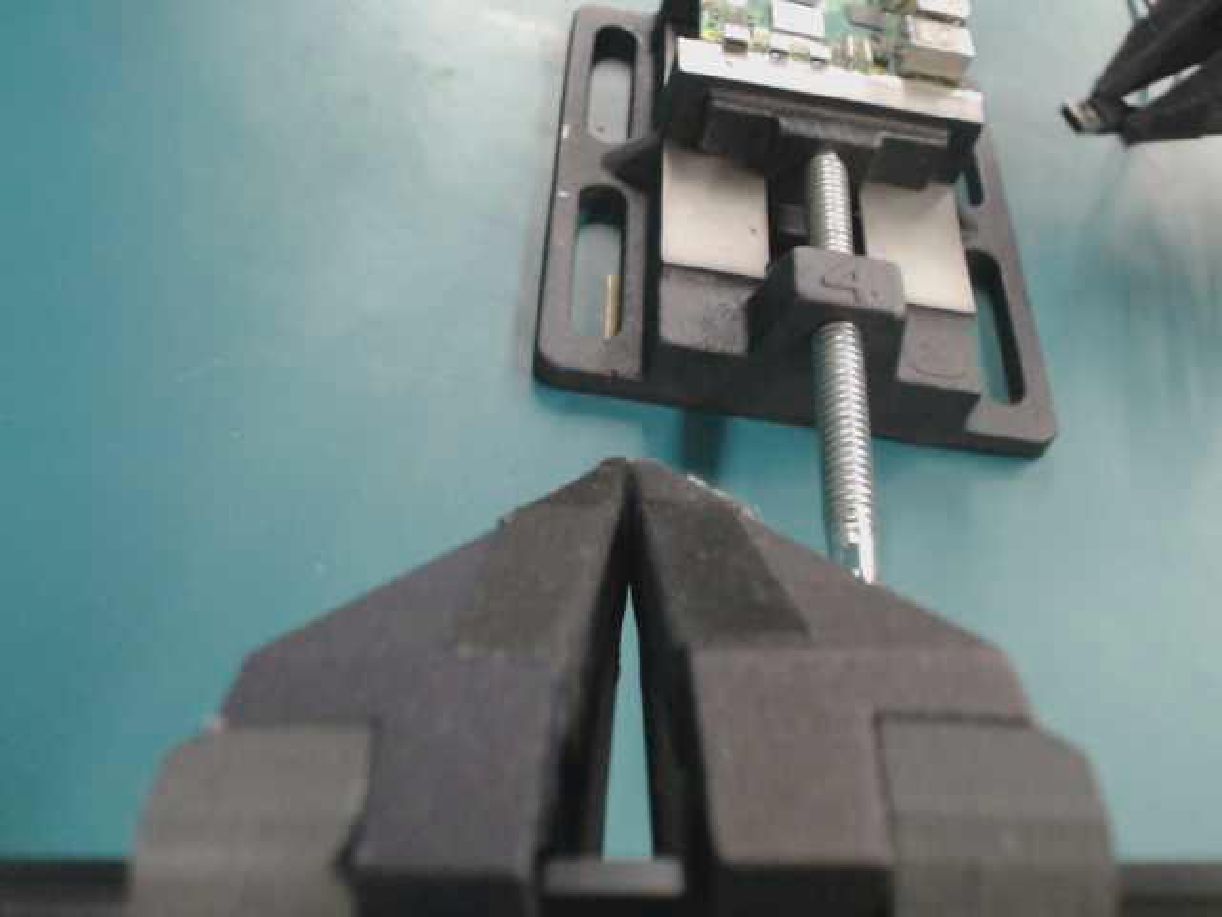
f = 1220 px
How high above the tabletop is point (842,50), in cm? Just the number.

5.6

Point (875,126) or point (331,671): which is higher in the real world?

point (331,671)

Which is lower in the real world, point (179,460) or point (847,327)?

point (179,460)

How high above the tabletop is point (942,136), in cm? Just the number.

5.2

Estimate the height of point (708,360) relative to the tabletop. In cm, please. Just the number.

2.2

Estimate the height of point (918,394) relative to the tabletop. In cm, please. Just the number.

2.3

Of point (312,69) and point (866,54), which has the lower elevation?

point (312,69)

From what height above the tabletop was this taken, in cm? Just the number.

27.6

